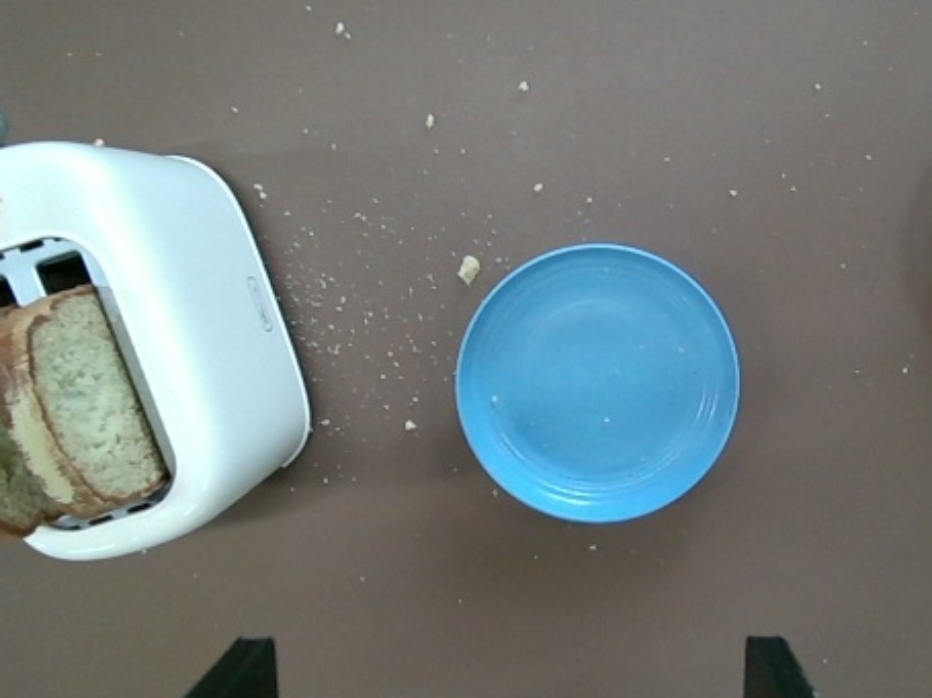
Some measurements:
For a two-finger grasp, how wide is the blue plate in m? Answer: 0.197 m
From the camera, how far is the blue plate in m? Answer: 0.570 m
